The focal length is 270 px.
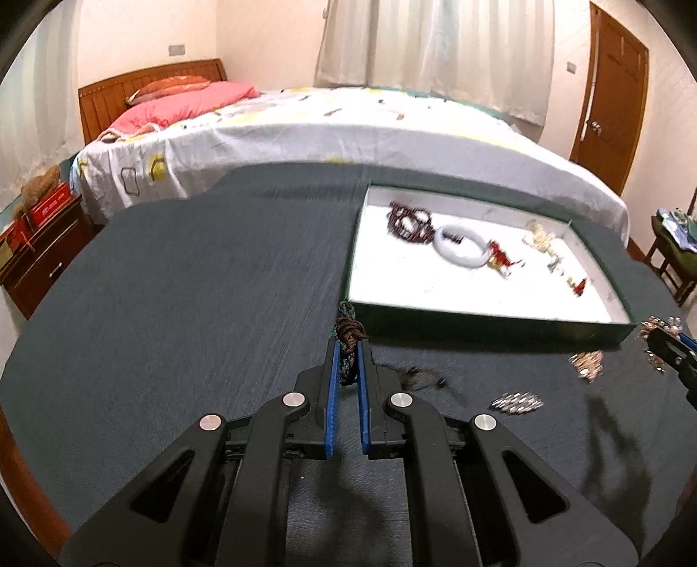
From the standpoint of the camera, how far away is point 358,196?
1.281ft

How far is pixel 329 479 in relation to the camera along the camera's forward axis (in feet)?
0.42

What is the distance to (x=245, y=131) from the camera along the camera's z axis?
0.54 metres

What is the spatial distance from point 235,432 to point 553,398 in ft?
0.74

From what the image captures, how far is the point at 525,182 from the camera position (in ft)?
1.57

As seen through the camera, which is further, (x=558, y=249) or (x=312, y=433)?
(x=558, y=249)

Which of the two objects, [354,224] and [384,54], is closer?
[354,224]

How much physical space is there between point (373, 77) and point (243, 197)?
1659 mm

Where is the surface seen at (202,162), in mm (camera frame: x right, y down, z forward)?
(-386, -313, 581)

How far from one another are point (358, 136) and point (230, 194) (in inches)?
11.92

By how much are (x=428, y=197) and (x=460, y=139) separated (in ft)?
0.88

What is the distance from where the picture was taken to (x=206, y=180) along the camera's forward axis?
60.3 cm

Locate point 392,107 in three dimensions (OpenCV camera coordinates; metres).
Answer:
(0.153, -0.608, 0.790)

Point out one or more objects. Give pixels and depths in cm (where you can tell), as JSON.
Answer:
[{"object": "white-lined tray", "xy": [479, 325], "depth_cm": 18.3}, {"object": "counter", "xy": [174, 305], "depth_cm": 21.7}, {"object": "braided cord pendant", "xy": [347, 338]}]

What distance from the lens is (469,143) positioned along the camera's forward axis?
0.47m

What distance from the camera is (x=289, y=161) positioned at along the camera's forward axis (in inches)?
20.74

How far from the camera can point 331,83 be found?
151.5 cm

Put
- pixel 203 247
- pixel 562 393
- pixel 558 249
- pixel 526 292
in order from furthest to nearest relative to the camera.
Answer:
pixel 558 249
pixel 203 247
pixel 526 292
pixel 562 393
